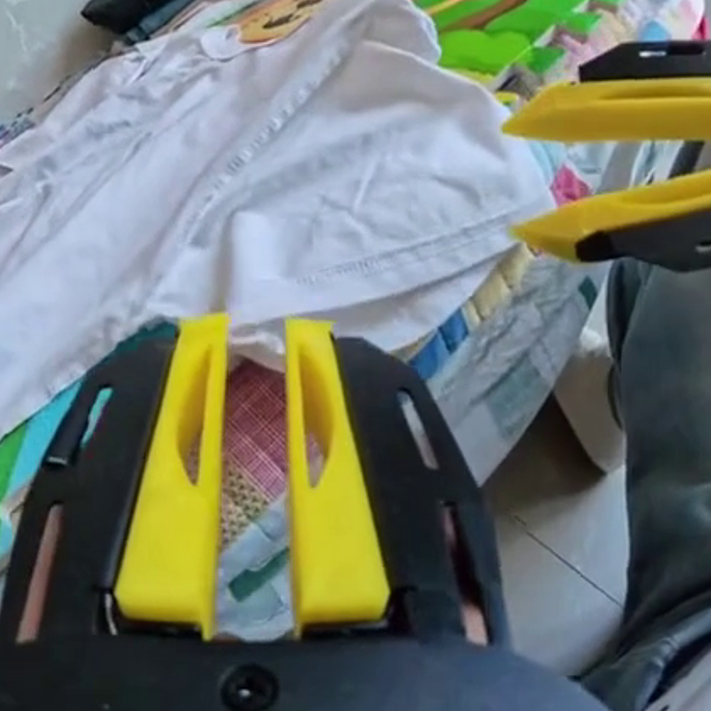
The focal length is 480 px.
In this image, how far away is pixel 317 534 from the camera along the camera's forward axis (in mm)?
72

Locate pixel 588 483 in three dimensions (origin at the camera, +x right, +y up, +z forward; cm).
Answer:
(38.6, -21.1, 73.3)

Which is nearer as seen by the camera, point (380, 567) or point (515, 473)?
point (380, 567)

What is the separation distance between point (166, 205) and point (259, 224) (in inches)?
3.24

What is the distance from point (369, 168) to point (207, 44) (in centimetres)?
40.0

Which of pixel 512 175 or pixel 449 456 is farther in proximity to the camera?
pixel 512 175

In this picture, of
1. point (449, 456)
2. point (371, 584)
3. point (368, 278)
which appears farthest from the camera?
point (368, 278)

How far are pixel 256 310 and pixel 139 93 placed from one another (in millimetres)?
415

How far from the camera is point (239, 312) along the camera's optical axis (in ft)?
0.801

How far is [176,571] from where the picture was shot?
6.3cm

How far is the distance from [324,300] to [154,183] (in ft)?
0.578

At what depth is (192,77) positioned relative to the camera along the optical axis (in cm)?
45.5

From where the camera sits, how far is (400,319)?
27.6cm

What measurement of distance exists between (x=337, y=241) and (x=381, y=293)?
3.9 cm

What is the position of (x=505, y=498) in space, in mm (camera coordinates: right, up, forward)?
(248, -233, 754)

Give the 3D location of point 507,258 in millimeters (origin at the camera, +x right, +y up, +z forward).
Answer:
(106, 65, 318)

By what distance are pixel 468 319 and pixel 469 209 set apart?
73 mm

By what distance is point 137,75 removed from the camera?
1.753 feet

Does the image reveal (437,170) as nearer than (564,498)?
Yes

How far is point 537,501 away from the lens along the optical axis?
73.9 centimetres

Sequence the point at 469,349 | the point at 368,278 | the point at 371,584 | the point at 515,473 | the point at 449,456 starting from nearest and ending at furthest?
the point at 371,584 → the point at 449,456 → the point at 368,278 → the point at 469,349 → the point at 515,473

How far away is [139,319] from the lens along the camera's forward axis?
0.243 metres

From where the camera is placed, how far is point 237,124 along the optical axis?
1.127ft
